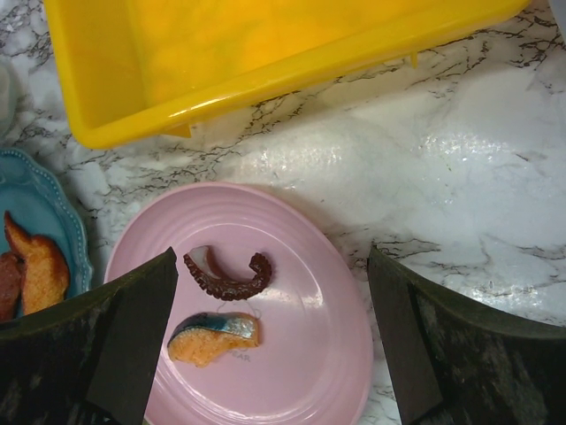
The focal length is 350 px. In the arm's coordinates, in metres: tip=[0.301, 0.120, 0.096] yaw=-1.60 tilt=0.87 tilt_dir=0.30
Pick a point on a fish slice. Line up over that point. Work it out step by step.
Fish slice: pixel (213, 336)
Going straight down, the gripper lands at: (313, 240)
Offset right in the picture: about -0.075 m
Offset up in the picture: about -0.072 m
Picture right, in the arm's axes = (cos(yaw), sin(yaw)) = (cos(-1.60), sin(-1.60)) = (-0.029, -1.000)
Picture up, in the arm's axes = (-sin(yaw), cos(yaw)) = (1.000, -0.029)
Move = offset right * picture right + offset up * picture up = -0.075 * (-0.029, -1.000) + (-0.072) * (1.000, -0.029) = (-0.070, 0.077) m
New position = tip + move = (0.301, 0.120) + (-0.070, 0.077) = (0.231, 0.197) m
Length of the move = sqrt((-0.070)^2 + 0.077^2) = 0.104 m
Lined up to begin with (within 0.02 m)? 0.104 >= 0.02, so no
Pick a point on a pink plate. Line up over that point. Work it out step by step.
Pink plate: pixel (292, 373)
Going straight down, the gripper lands at: (313, 240)
Offset right in the picture: about -0.020 m
Offset up in the picture: about -0.096 m
Picture right, in the arm's axes = (cos(yaw), sin(yaw)) = (cos(-1.60), sin(-1.60)) = (-0.029, -1.000)
Picture up, in the arm's axes = (-sin(yaw), cos(yaw)) = (1.000, -0.029)
Move = offset right * picture right + offset up * picture up = -0.020 * (-0.029, -1.000) + (-0.096) * (1.000, -0.029) = (-0.095, 0.023) m
New position = tip + move = (0.301, 0.120) + (-0.095, 0.023) = (0.206, 0.143) m
Length of the move = sqrt((-0.095)^2 + 0.023^2) = 0.098 m
Lined up to begin with (within 0.02 m)? 0.098 >= 0.02, so no
